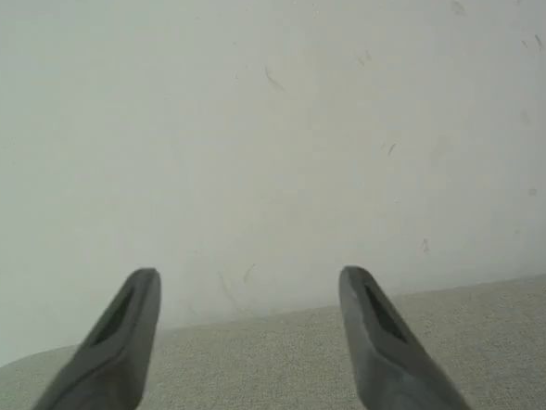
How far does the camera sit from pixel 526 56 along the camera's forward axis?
483 millimetres

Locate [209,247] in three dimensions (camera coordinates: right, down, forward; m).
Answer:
(-0.082, 0.056, 0.591)

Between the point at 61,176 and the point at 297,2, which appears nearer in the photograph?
the point at 297,2

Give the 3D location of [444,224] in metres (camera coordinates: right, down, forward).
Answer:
(0.209, 0.025, 0.558)

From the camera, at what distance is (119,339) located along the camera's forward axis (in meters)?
0.079

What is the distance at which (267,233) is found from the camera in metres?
0.578

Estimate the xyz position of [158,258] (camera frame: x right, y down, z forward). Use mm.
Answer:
(-151, 72, 599)

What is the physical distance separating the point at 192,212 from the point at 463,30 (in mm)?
369

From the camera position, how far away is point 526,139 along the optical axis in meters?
0.515

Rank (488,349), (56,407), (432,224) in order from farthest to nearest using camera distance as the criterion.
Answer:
1. (432,224)
2. (488,349)
3. (56,407)

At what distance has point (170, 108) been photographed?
52.9 centimetres

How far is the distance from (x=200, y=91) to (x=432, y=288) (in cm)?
37.9

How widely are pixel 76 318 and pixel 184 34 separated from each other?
0.420 meters

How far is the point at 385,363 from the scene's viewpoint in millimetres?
77

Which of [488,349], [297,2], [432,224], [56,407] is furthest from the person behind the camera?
[432,224]

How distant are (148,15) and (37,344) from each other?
19.42 inches

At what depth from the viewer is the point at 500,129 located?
512 millimetres

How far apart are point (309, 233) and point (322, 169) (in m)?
0.085

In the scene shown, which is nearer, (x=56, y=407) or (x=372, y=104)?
(x=56, y=407)

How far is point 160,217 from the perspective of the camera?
57.9 centimetres

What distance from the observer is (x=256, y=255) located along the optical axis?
59.1 cm

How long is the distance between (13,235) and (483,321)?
0.568m

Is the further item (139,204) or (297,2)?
(139,204)
